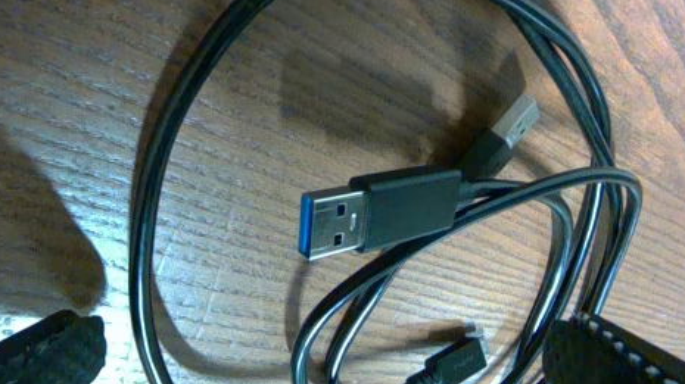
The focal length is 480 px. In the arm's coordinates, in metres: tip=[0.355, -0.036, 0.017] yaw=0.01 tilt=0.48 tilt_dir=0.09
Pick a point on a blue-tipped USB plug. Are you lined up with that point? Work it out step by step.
Blue-tipped USB plug: pixel (379, 212)
Spot straight below the gripper: (271, 266)
Gap right in the image: about 0.013 m
Gap up in the image: about 0.024 m
Image right, in the arm's axes = (cos(yaw), sin(yaw)) = (cos(0.01), sin(0.01)) = (1.000, 0.010)
Image up, in the arm's axes = (-sin(yaw), cos(yaw)) = (-0.010, 1.000)
Move = gap right * image right + gap up * image up = 0.013 * (1.000, 0.010) + 0.024 * (-0.010, 1.000) = (0.013, 0.024) m
New position = tip + move = (0.355, -0.036) + (0.013, 0.024) = (0.368, -0.012) m
Length of the move = sqrt(0.013^2 + 0.024^2) = 0.027 m
Lined up (within 0.02 m)? 0.027 >= 0.02, so no
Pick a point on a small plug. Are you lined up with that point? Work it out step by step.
Small plug: pixel (457, 358)
Spot straight below the gripper: (271, 266)
Gap right in the image: about 0.059 m
Gap up in the image: about -0.049 m
Image right, in the arm's axes = (cos(yaw), sin(yaw)) = (cos(0.01), sin(0.01)) = (1.000, 0.010)
Image up, in the arm's axes = (-sin(yaw), cos(yaw)) = (-0.010, 1.000)
Move = gap right * image right + gap up * image up = 0.059 * (1.000, 0.010) + (-0.049) * (-0.010, 1.000) = (0.059, -0.048) m
New position = tip + move = (0.355, -0.036) + (0.059, -0.048) = (0.414, -0.084) m
Length of the move = sqrt(0.059^2 + (-0.048)^2) = 0.076 m
Lined up (within 0.02 m)? 0.076 >= 0.02, so no
